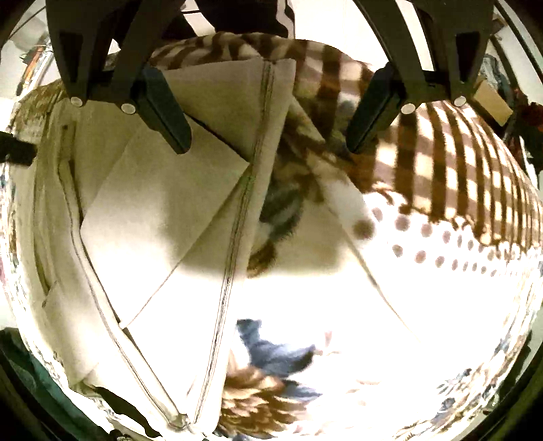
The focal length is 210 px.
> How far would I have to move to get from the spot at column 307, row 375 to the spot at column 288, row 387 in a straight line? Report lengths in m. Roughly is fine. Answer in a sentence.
The straight-line distance between the spot at column 307, row 375 and the spot at column 288, row 387 is 0.04 meters.
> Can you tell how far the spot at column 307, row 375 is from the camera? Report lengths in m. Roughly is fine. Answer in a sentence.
The depth of the spot at column 307, row 375 is 0.20 meters.
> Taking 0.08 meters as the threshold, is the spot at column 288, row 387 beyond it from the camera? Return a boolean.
True
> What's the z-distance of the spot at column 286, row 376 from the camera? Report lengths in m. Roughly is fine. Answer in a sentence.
Seen from the camera, the spot at column 286, row 376 lies at a depth of 0.20 meters.
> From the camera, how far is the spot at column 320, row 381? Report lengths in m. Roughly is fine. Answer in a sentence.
The camera is separated from the spot at column 320, row 381 by 0.20 meters.
